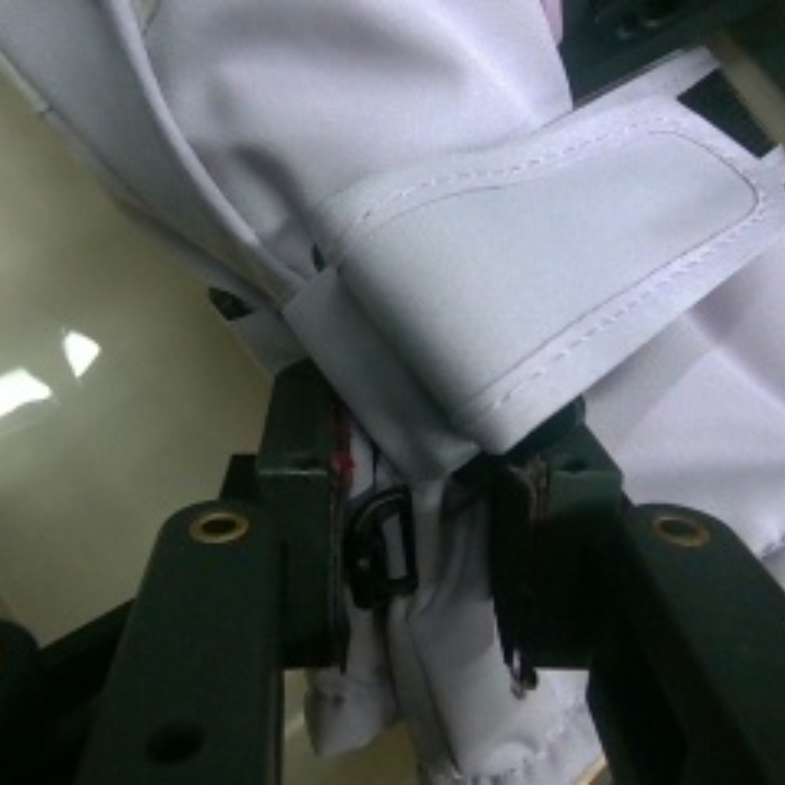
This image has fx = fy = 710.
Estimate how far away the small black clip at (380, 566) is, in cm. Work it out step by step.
Actual span ≈ 1.4 cm
Endpoints: (375, 496), (383, 604)
Span in pixels = √((383 - 375)² + (604 - 496)²) = 108 px
Depth = focal length × actual span / span in pixels = 710 × 1.4 / 108 = 9.2 cm
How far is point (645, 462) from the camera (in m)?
0.09
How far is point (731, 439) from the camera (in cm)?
9.2
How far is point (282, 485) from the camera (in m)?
0.08
